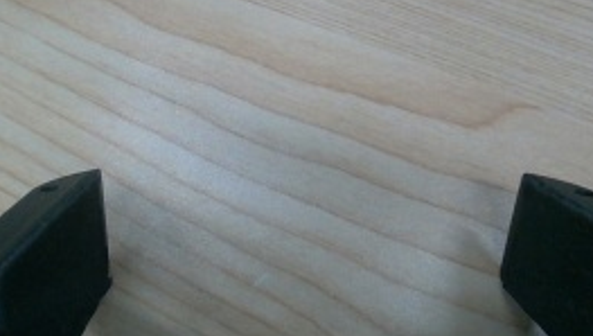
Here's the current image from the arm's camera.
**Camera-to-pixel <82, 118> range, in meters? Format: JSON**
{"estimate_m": 0.117}

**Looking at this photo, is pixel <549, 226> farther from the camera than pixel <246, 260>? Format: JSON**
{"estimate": false}

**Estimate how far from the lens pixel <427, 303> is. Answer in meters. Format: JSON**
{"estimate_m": 0.101}

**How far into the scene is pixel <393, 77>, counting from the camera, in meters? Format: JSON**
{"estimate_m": 0.128}

